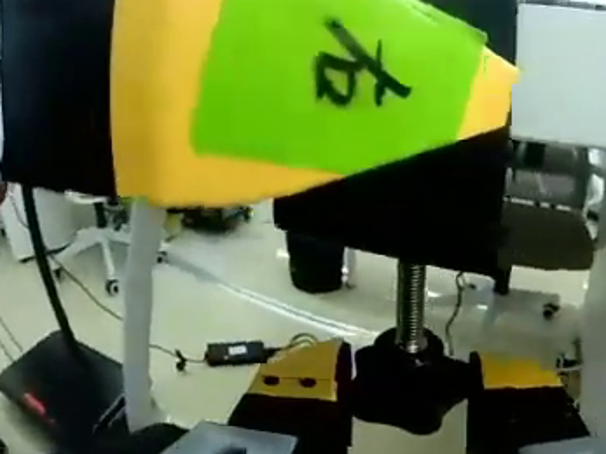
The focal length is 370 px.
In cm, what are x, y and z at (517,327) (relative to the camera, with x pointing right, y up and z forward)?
(70.0, -37.3, 107.6)

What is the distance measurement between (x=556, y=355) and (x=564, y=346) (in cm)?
5.9

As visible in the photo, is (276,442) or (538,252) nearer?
(276,442)

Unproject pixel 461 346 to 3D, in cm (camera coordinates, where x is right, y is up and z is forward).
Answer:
(46.7, -39.0, 103.6)

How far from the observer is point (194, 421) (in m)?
0.822

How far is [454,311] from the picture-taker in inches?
48.47

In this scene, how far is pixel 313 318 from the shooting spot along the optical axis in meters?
1.305

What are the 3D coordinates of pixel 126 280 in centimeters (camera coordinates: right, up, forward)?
(-34.1, -10.9, 64.1)

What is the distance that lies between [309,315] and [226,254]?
691 mm

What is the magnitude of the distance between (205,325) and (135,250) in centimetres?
69.6

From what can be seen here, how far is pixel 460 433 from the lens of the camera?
72.6 cm

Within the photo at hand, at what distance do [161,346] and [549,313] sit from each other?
1.358m

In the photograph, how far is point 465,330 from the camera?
111.0 cm

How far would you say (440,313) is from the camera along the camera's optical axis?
4.055 feet

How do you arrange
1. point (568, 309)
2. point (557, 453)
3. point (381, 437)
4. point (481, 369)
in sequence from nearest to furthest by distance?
point (557, 453)
point (481, 369)
point (381, 437)
point (568, 309)

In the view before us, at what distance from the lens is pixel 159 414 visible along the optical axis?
32.78 inches

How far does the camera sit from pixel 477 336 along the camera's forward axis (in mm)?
1071

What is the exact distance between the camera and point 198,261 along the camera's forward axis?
5.781 ft

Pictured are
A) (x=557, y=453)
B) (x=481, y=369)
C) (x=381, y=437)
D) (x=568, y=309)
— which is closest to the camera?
(x=557, y=453)

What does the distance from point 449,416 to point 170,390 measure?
73.7cm

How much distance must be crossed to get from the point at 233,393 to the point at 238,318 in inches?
15.52

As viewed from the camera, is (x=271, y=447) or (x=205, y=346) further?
(x=205, y=346)

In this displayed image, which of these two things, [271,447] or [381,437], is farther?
[381,437]
